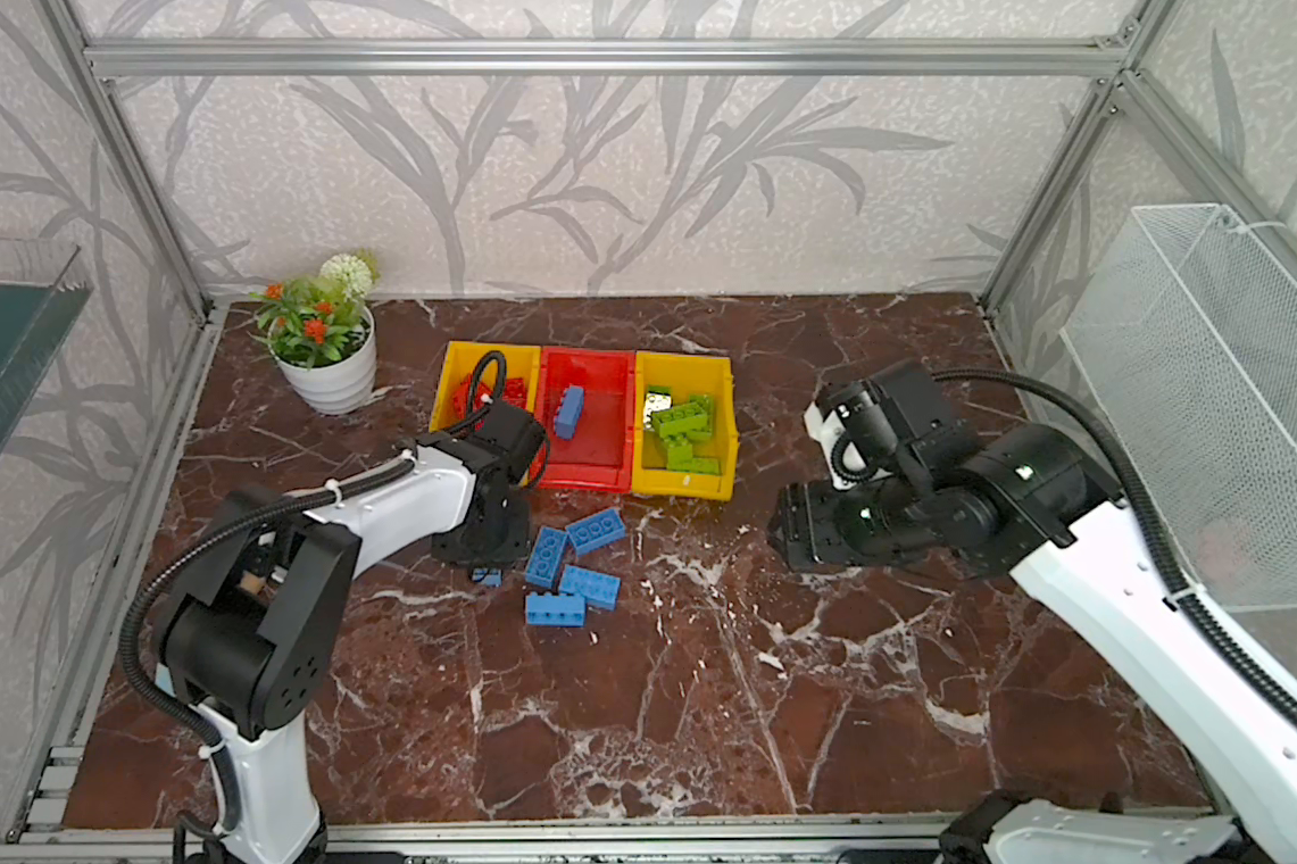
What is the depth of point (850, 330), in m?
1.203
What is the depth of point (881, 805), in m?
0.800
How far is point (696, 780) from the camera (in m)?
0.818
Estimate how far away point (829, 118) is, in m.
1.051
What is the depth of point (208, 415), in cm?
110.7
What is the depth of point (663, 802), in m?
0.805
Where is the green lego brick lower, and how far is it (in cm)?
(684, 425), 104.3 cm
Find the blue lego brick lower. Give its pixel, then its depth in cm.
(543, 609), 90.4 cm
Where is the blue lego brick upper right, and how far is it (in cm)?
(599, 531), 96.7 cm
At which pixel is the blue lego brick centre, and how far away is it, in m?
(598, 589), 0.933 m
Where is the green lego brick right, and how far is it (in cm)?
(681, 458), 102.8 cm
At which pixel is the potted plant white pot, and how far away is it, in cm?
(319, 331), 98.6 cm
